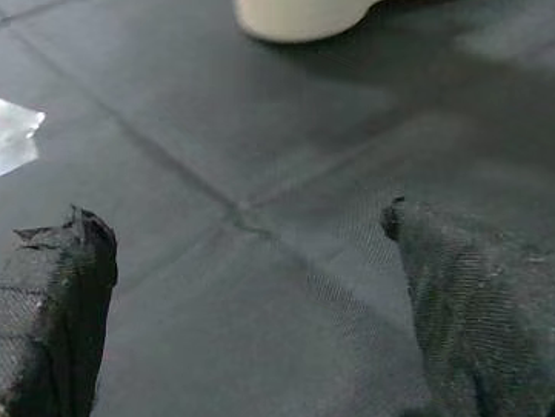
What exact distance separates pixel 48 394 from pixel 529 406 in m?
0.053

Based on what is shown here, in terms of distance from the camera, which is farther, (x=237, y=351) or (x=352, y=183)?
(x=352, y=183)

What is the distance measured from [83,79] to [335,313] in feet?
0.493

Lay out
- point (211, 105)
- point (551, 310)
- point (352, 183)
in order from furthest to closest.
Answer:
1. point (211, 105)
2. point (352, 183)
3. point (551, 310)

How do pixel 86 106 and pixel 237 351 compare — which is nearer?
pixel 237 351

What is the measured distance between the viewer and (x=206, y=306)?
15.4 cm

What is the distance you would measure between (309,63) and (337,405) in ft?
0.452

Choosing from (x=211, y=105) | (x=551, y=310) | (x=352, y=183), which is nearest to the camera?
(x=551, y=310)

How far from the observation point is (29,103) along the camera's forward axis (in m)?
0.232

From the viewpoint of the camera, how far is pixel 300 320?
0.490ft

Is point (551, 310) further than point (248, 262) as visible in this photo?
No

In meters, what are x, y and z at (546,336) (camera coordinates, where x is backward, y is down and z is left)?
(-0.071, 0.014, -0.029)

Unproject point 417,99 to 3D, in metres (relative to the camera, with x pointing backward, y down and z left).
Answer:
(-0.209, -0.036, -0.045)

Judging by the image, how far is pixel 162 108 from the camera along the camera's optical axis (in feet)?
0.727

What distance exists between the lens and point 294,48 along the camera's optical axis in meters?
0.243

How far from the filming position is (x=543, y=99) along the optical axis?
0.202 m

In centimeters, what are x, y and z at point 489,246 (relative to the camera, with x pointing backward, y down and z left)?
(-8.5, 0.5, -2.7)

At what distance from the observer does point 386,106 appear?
0.209 m

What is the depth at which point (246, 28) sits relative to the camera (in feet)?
0.833

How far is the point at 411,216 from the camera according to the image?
10.6 centimetres

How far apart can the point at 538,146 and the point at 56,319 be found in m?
0.154

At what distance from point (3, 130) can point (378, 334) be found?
15.5 centimetres

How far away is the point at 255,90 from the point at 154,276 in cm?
9.0
